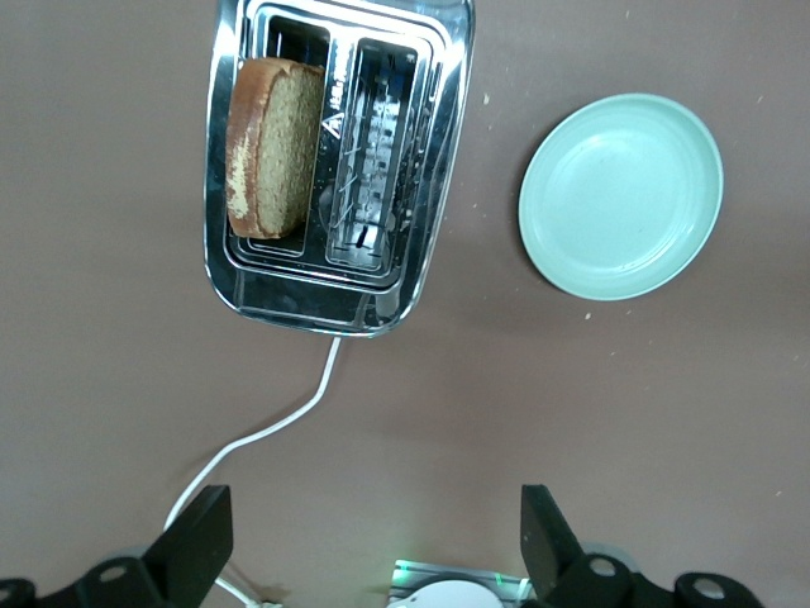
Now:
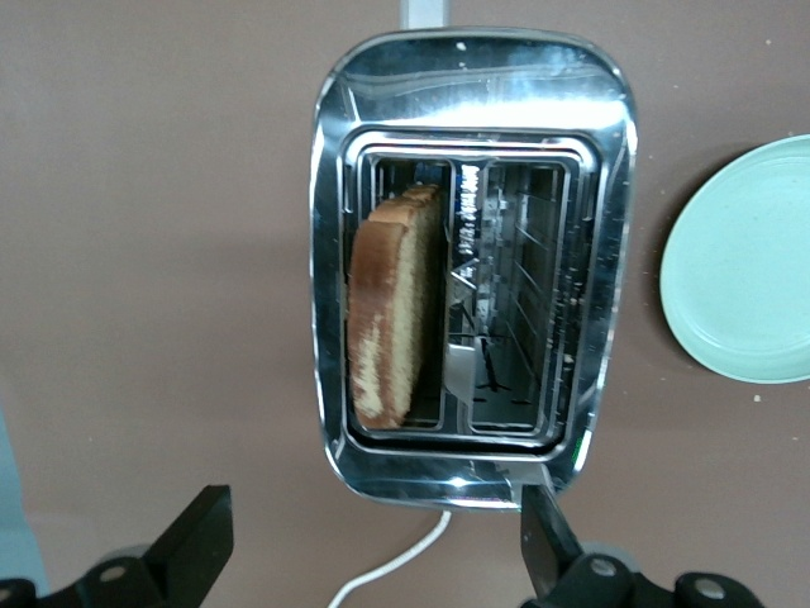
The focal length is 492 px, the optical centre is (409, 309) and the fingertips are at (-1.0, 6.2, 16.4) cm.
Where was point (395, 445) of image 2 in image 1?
[263, 265]
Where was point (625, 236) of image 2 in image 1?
[460, 115]
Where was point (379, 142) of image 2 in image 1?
[273, 2]
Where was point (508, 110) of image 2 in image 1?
out of view
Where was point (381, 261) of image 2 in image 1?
[257, 86]
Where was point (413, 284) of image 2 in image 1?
[290, 129]
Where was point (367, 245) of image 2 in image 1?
[249, 73]
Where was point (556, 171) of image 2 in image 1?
[415, 62]
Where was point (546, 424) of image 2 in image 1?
[386, 265]
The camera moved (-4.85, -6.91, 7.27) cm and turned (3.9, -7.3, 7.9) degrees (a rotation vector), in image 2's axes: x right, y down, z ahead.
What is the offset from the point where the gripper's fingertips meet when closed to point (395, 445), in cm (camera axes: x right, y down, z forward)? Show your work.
Match in image 1: (263, 265)
Lens distortion: small
Corrected for the turn = (263, 265) rotated by (-3.9, 7.3, -7.9) degrees = (327, 315)
Disparity in y = 315 - 445 = -130 px
Pixels from centre = 315 - 309 = 6 px
Depth = (focal length * move down - pixels from centre * move ahead) / disparity = (492 * (-6.91) - 6 * 7.27) / (-130) = (-3399.72 - 43.62) / (-130) = -3443.34 / (-130) = 26.5 cm
Right of the camera = (x - centre x) * depth / focal length = (395 - 409) * 26.5 / 492 = -0.8 cm
Down from the camera = (y - centre y) * depth / focal length = (445 - 309) * 26.5 / 492 = 7.3 cm
From the fingertips = (right, down, depth) - fingertips = (-0.8, 7.3, 26.5) - (-1.0, 6.2, 16.4) = (0.2, 1.1, 10.1) cm
Between the fingers? no
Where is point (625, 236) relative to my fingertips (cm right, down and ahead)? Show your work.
Match in image 1: (460, 115)
Lens distortion: small
Corrected for the turn = (460, 115) rotated by (-3.9, 7.3, -7.9) degrees = (497, 140)
Disparity in x = 497 - 625 = -128 px
Pixels from centre = 497 - 409 = 88 px
Depth = (focal length * move right - pixels from centre * move ahead) / disparity = (492 * (-4.85) - 88 * 7.27) / (-128) = (-2386.2 - 639.76) / (-128) = -3025.96 / (-128) = 23.6 cm
Right of the camera = (x - centre x) * depth / focal length = (625 - 409) * 23.6 / 492 = 10.4 cm
Down from the camera = (y - centre y) * depth / focal length = (236 - 309) * 23.6 / 492 = -3.5 cm
From the fingertips = (right, down, depth) - fingertips = (10.4, -3.5, 23.6) - (-1.0, 6.2, 16.4) = (11.4, -9.7, 7.2) cm
Between the fingers? no
